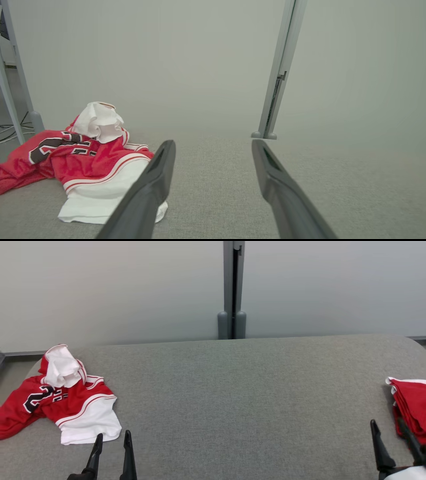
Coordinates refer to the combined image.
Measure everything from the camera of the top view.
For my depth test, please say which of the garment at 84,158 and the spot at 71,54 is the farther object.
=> spot at 71,54
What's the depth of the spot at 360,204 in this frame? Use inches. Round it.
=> 11
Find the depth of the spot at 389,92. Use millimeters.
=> 756
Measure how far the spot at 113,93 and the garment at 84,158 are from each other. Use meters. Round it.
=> 0.57
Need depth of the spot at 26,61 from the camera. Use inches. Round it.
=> 30
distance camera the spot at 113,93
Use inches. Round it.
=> 31
